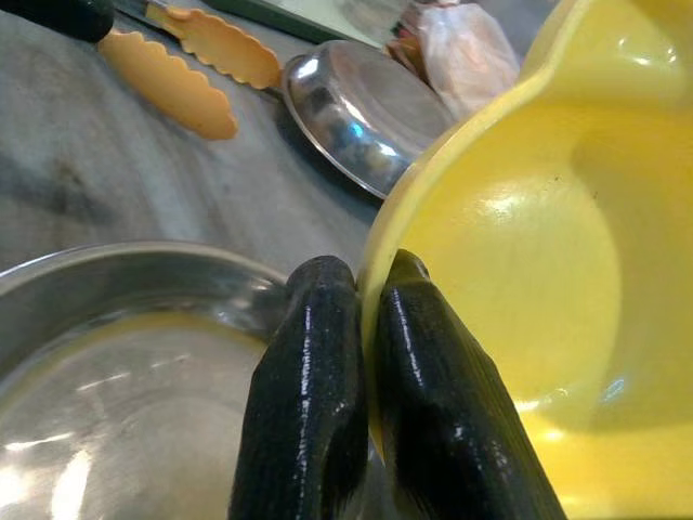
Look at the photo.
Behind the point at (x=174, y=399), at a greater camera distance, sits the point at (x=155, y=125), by 7 centimeters.
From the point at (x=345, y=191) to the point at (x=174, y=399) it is 17 centimeters.
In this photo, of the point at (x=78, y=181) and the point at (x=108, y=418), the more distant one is the point at (x=78, y=181).
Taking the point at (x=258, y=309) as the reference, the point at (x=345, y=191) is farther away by 12 centimeters.
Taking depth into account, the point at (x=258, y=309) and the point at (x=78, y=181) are 9 centimeters apart.
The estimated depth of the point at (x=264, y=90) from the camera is 30 centimeters.
